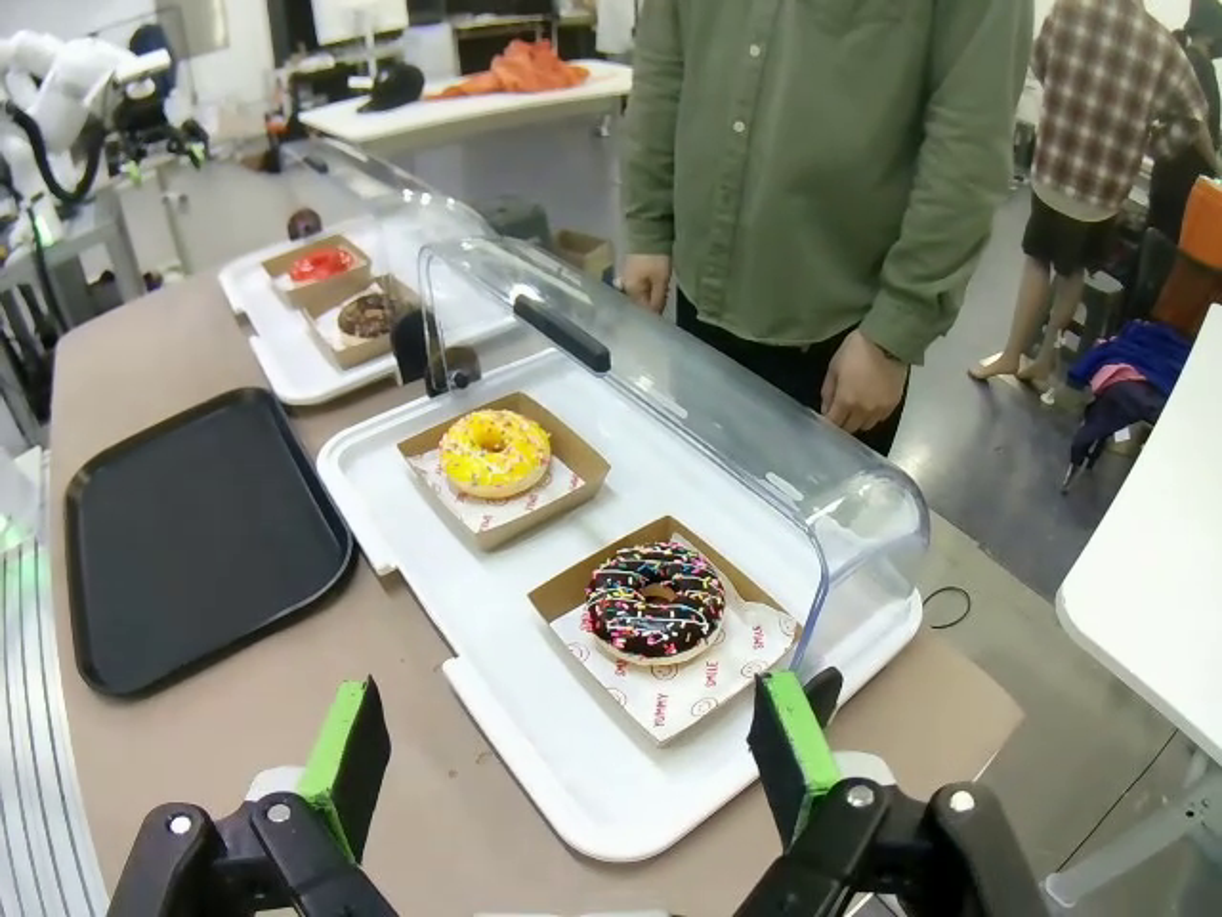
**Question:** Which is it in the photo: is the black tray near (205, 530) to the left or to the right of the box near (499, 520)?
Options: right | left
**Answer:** left

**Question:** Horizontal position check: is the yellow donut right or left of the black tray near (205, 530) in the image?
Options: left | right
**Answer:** right

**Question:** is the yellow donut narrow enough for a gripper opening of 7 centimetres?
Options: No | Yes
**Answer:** No

